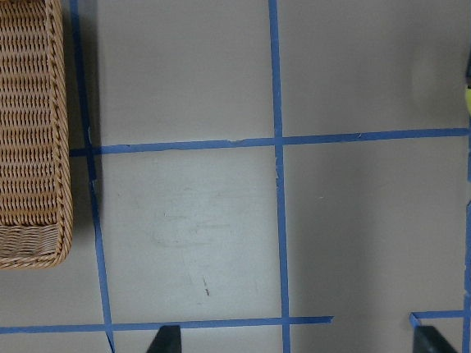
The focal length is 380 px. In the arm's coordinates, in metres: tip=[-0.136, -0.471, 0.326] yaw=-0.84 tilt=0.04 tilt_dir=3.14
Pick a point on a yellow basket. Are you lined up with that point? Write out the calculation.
Yellow basket: at (35, 189)
Going straight down, the gripper lands at: (280, 208)
Gap right in the picture: about -0.307 m
Gap up in the picture: about 0.028 m
Picture right, in the arm's axes = (cos(yaw), sin(yaw)) = (cos(-0.84), sin(-0.84)) = (0.667, -0.745)
Picture up, in the arm's axes = (-sin(yaw), cos(yaw)) = (0.745, 0.667)
Move = gap right * picture right + gap up * picture up = -0.307 * (0.667, -0.745) + 0.028 * (0.745, 0.667) = (-0.184, 0.247) m
Target = tip + move = (-0.136, -0.471) + (-0.184, 0.247) = (-0.320, -0.224) m
Distance to move = sqrt((-0.184)^2 + 0.247^2) = 0.308 m
Lined up (within 0.02 m)? 0.308 >= 0.02, so no
